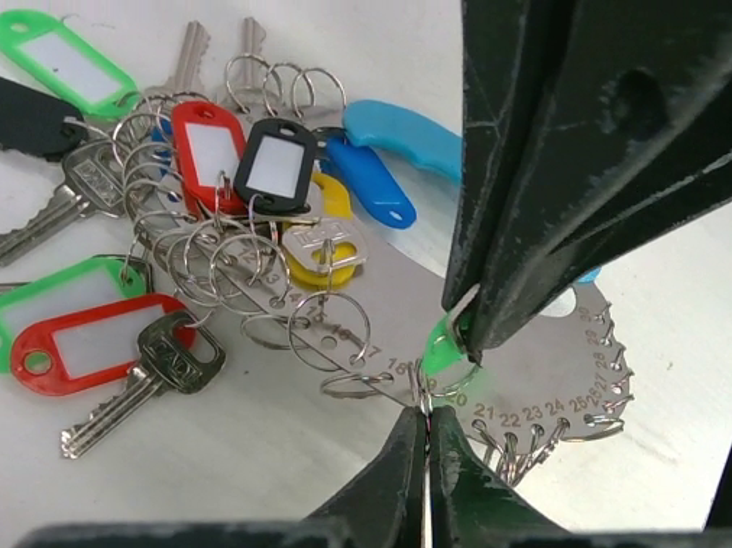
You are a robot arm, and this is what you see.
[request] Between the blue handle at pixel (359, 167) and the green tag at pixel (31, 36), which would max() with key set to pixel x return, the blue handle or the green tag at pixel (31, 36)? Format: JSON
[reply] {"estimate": "the blue handle"}
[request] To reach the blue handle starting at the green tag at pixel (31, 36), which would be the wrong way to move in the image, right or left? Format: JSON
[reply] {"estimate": "left"}
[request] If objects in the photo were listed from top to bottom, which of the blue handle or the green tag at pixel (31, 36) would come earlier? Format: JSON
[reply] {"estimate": "the green tag"}
